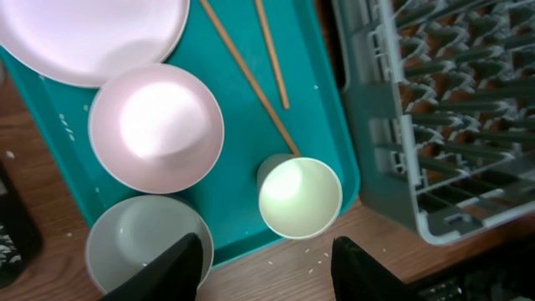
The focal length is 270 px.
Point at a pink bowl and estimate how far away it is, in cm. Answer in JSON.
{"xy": [156, 130], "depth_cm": 29.0}
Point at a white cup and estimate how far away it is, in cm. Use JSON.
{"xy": [299, 187], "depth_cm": 28.2}
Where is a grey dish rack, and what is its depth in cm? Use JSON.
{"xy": [437, 91], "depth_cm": 33.4}
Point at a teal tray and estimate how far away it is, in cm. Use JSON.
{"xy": [221, 197], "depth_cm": 31.9}
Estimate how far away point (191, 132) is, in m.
0.296
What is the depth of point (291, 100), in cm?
31.5
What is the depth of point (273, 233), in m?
0.329
